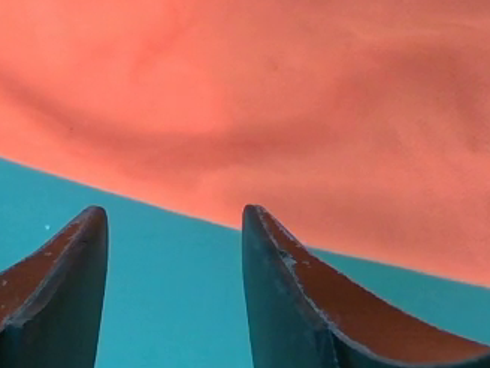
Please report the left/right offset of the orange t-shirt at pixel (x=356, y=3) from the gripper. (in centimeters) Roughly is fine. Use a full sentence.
Measured sideways from the fingers, the position of the orange t-shirt at pixel (x=356, y=3) is 6 centimeters right.
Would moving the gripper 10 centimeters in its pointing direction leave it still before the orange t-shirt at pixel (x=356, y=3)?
nope
